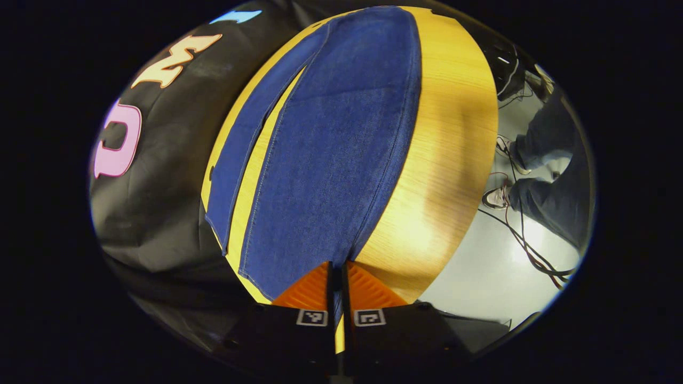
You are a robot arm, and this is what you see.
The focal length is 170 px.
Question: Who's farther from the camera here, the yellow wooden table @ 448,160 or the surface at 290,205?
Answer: the surface at 290,205

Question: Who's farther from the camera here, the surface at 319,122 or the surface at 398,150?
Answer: the surface at 319,122

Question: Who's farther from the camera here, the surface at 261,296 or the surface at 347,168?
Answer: the surface at 261,296

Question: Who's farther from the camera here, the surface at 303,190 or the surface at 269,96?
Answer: the surface at 269,96

